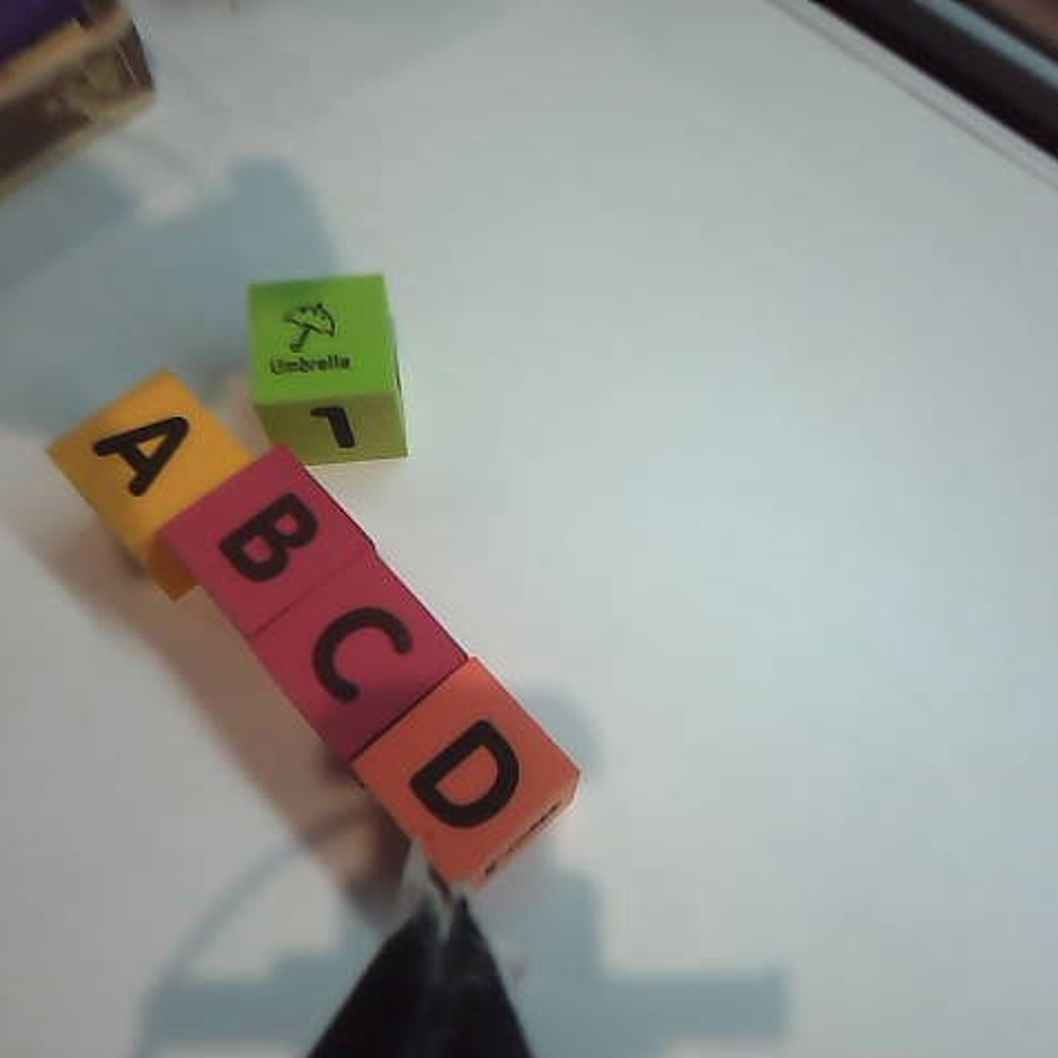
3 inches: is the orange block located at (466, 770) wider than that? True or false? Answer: false
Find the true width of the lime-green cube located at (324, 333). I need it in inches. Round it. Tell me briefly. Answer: About 2 inches across.
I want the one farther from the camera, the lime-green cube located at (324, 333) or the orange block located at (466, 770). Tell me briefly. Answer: The lime-green cube is the farther one.
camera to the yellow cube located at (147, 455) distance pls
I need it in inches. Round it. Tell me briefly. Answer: About 14 inches.
